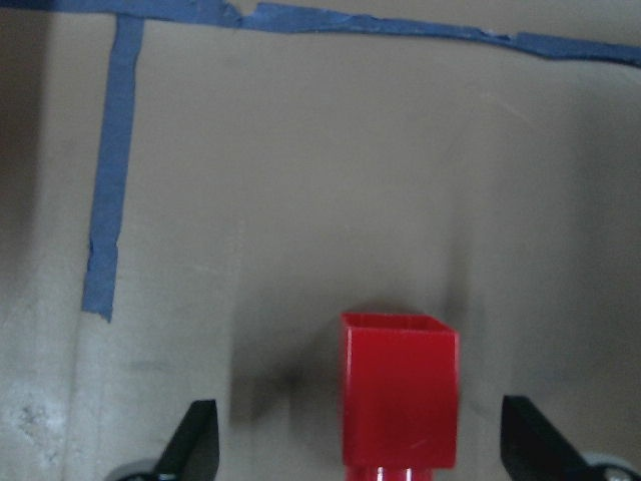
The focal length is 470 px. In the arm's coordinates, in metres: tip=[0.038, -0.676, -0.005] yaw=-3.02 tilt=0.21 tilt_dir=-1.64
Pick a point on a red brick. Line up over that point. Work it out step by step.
Red brick: at (402, 400)
Spot straight below the gripper: (356, 408)
Gap right in the image: about 0.009 m
Gap up in the image: about 0.010 m
Image right, in the arm's axes = (cos(yaw), sin(yaw)) = (cos(-3.02), sin(-3.02)) = (-0.993, -0.121)
Image up, in the arm's axes = (-sin(yaw), cos(yaw)) = (0.121, -0.993)
Move = gap right * image right + gap up * image up = 0.009 * (-0.993, -0.121) + 0.010 * (0.121, -0.993) = (-0.008, -0.011) m
Target = tip + move = (0.038, -0.676) + (-0.008, -0.011) = (0.030, -0.687) m
Distance to move = sqrt((-0.008)^2 + (-0.011)^2) = 0.014 m
Already lined up (within 0.02 m)? 0.014 < 0.02, so yes
